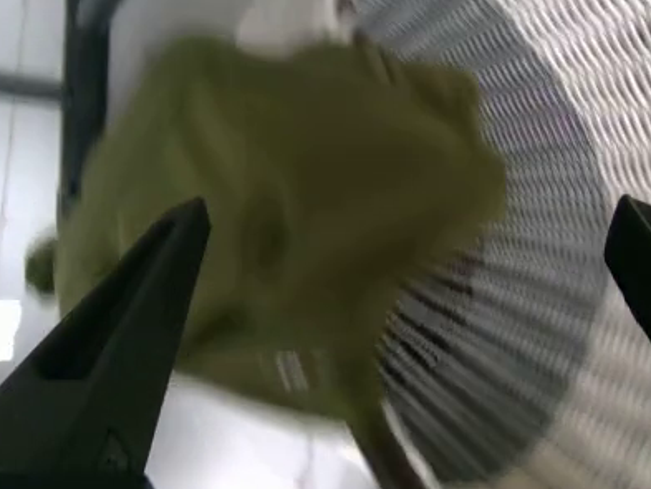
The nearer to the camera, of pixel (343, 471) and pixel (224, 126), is pixel (224, 126).
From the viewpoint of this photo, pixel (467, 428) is fifty-three centimetres away.
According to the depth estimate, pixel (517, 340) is fifty-three centimetres from the camera.
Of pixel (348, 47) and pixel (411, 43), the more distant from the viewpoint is pixel (411, 43).
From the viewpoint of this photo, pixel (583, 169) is forty-four centimetres away.
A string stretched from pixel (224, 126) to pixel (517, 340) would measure forty-six centimetres.
